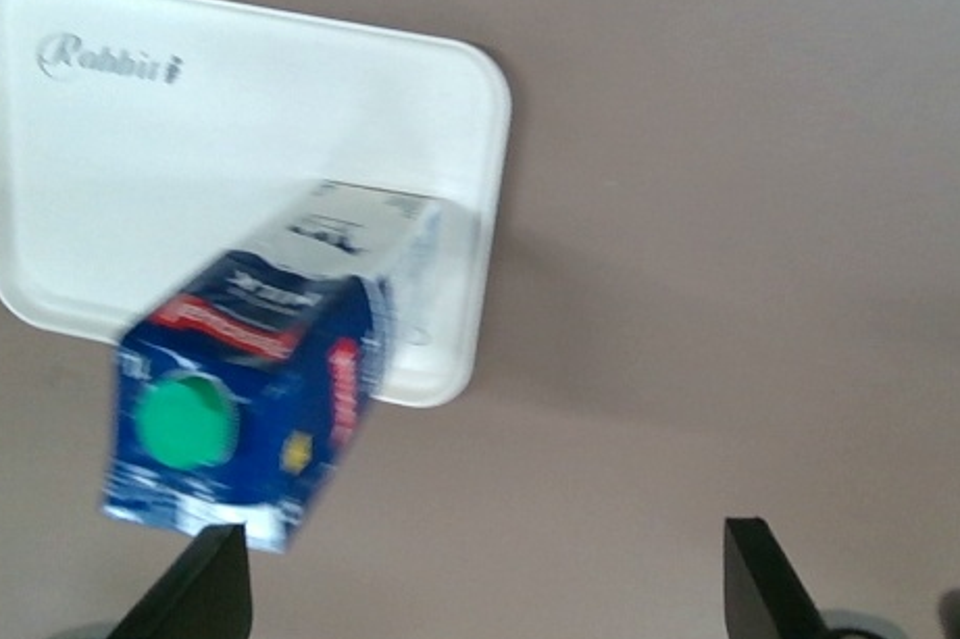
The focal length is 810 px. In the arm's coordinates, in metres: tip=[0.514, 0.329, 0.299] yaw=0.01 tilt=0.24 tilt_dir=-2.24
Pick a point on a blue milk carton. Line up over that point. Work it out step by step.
Blue milk carton: at (250, 373)
Going straight down, the gripper lands at: (596, 187)
Gap right in the picture ≈ -0.106 m
Gap up in the picture ≈ -0.021 m
Picture right, in the arm's axes = (cos(yaw), sin(yaw)) = (cos(0.01), sin(0.01)) = (1.000, 0.010)
Picture up, in the arm's axes = (-sin(yaw), cos(yaw)) = (-0.010, 1.000)
Move = gap right · picture right + gap up · picture up = -0.106 · (1.000, 0.010) + (-0.021) · (-0.010, 1.000) = (-0.106, -0.022) m
Target = tip + move = (0.514, 0.329) + (-0.106, -0.022) = (0.408, 0.307) m
Distance to move = √((-0.106)² + (-0.022)²) = 0.108 m
Lined up to begin with (within 0.02 m)? 0.108 ≥ 0.02, so no
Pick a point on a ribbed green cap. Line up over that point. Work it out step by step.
Ribbed green cap: at (186, 413)
Going straight down, the gripper lands at: (596, 187)
Gap right in the picture ≈ -0.123 m
Gap up in the picture ≈ -0.030 m
Picture right, in the arm's axes = (cos(yaw), sin(yaw)) = (cos(0.01), sin(0.01)) = (1.000, 0.010)
Picture up, in the arm's axes = (-sin(yaw), cos(yaw)) = (-0.010, 1.000)
Move = gap right · picture right + gap up · picture up = -0.123 · (1.000, 0.010) + (-0.030) · (-0.010, 1.000) = (-0.123, -0.031) m
Target = tip + move = (0.514, 0.329) + (-0.123, -0.031) = (0.391, 0.298) m
Distance to move = √((-0.123)² + (-0.031)²) = 0.127 m
Lined up to begin with (within 0.02 m)? 0.127 ≥ 0.02, so no
